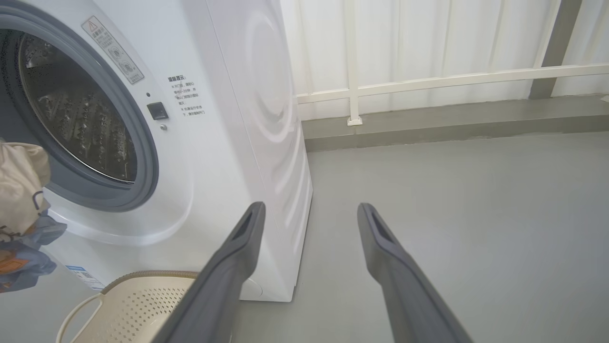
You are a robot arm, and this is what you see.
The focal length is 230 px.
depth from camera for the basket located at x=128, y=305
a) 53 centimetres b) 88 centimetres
a
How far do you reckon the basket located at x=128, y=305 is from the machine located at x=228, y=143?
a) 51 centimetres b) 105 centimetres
a
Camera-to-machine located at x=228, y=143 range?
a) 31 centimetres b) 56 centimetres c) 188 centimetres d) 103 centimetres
a
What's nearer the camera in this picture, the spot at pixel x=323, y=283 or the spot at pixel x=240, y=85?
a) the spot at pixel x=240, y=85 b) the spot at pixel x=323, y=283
a
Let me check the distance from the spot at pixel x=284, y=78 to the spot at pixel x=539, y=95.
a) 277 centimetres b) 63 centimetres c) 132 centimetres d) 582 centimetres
c
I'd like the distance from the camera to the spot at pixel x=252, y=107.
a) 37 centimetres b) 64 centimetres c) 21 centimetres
a
